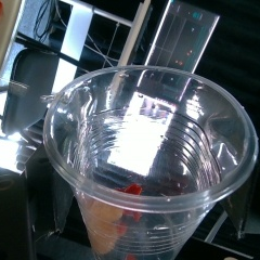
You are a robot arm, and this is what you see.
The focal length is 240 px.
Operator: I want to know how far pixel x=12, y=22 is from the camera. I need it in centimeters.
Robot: 13.9 centimeters
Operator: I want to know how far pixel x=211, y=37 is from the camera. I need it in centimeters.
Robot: 177.1 centimeters
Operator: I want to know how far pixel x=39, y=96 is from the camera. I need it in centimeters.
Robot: 105.9 centimeters
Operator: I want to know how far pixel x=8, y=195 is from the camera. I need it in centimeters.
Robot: 6.3 centimeters
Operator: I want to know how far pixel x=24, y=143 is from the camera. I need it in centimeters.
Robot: 103.5 centimeters
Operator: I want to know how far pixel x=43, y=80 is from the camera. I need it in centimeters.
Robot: 102.8 centimeters
